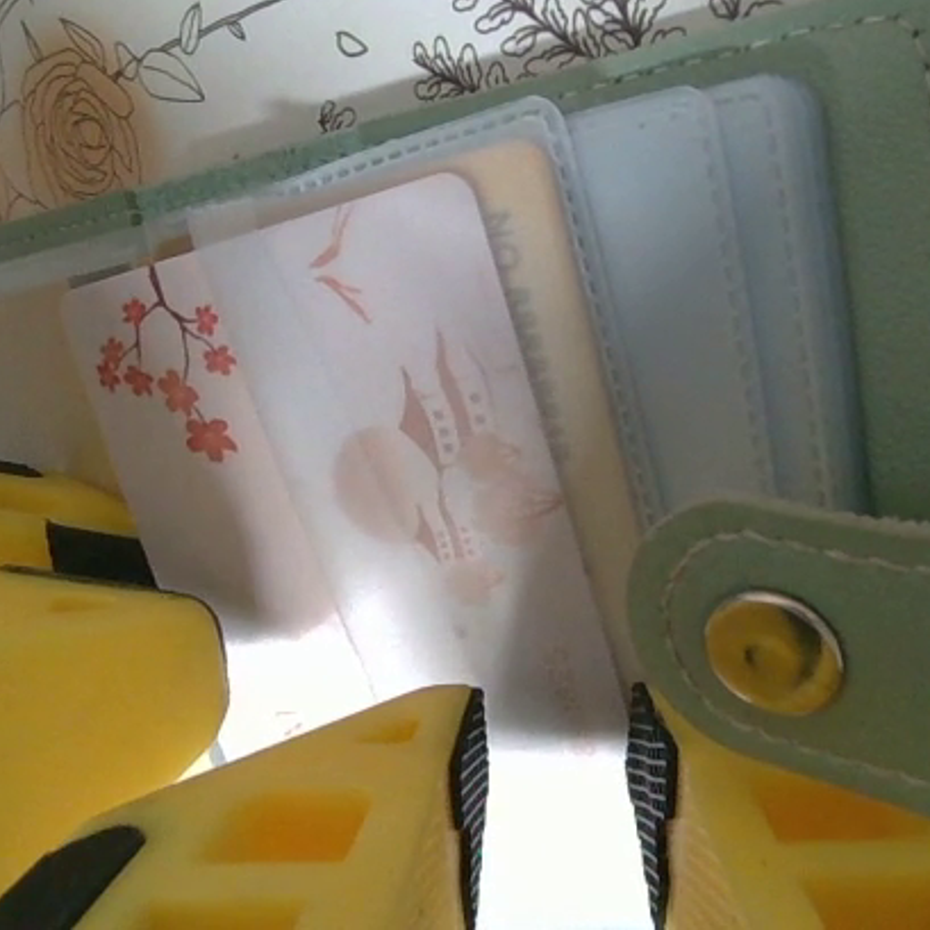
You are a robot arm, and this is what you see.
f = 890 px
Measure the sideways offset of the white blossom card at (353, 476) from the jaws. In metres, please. left: 0.022 m
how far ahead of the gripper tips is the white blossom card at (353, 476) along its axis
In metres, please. about 0.010 m
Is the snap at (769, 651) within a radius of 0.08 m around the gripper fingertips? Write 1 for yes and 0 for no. 1
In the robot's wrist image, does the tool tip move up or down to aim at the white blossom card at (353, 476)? up
